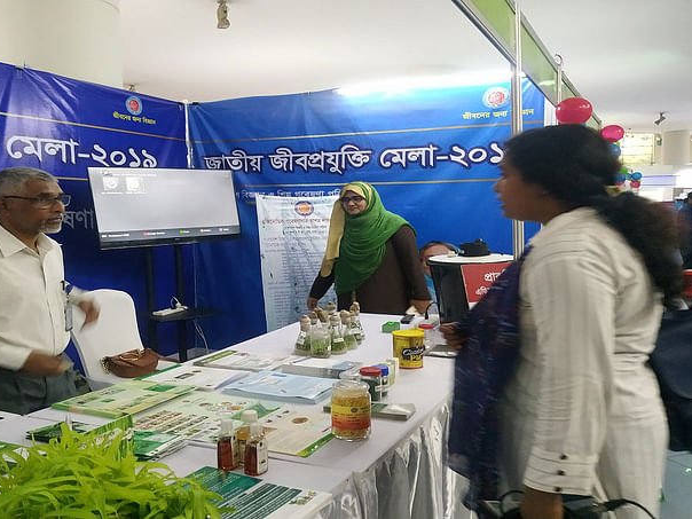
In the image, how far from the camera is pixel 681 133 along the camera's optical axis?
1475cm

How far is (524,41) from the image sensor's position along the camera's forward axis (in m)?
2.80

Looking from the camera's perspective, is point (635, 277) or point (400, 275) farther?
point (400, 275)

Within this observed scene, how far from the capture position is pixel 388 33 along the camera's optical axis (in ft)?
17.9

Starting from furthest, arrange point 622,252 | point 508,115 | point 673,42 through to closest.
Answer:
point 673,42, point 508,115, point 622,252

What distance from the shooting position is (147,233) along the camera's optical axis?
14.8ft

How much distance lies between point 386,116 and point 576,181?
3.90 metres

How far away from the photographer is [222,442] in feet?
4.56

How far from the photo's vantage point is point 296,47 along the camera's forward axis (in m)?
5.86

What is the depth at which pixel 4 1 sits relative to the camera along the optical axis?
3.86 metres

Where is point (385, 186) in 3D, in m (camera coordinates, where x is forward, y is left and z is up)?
(5.04, -0.32, 0.60)

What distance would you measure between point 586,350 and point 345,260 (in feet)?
8.73

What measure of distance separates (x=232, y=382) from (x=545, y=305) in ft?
4.20

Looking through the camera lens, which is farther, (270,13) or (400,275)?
(270,13)

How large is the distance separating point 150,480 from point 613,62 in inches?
283

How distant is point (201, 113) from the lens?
550 cm

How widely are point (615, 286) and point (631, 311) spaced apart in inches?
3.3

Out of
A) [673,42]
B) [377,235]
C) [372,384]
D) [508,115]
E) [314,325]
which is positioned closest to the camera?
[372,384]

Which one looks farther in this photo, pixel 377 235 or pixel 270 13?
pixel 270 13

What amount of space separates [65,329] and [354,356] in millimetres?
1146

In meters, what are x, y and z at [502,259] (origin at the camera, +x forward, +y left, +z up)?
(2.41, -0.61, 0.00)

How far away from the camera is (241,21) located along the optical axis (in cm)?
501

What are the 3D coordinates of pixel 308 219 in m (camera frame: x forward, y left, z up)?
(5.21, 0.32, 0.34)
